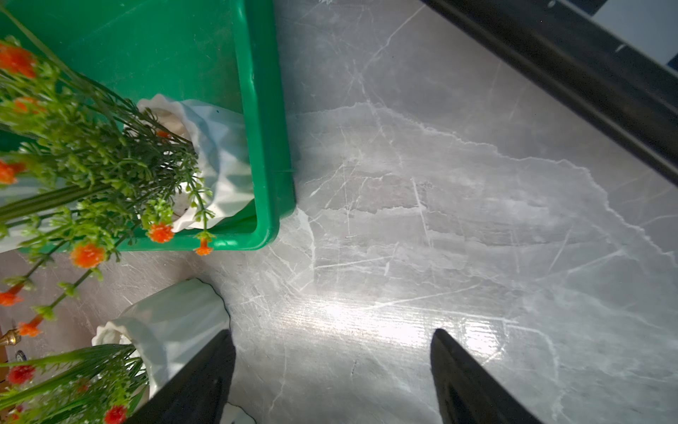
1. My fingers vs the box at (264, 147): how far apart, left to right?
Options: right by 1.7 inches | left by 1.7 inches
left by 1.7 inches
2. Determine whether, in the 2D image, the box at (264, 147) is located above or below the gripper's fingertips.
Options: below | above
above
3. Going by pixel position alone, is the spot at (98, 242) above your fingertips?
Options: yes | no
yes
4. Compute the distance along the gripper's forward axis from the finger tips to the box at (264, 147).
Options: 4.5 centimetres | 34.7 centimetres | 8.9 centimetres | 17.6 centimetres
8.9 centimetres
